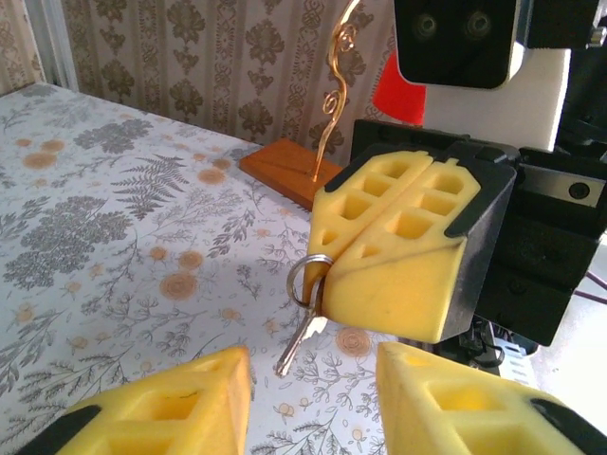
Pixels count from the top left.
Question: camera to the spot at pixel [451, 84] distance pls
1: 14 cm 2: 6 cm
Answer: 1

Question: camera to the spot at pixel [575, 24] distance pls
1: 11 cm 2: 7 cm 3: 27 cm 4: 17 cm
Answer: 1

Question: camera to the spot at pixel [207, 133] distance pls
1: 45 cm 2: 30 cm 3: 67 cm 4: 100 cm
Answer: 3

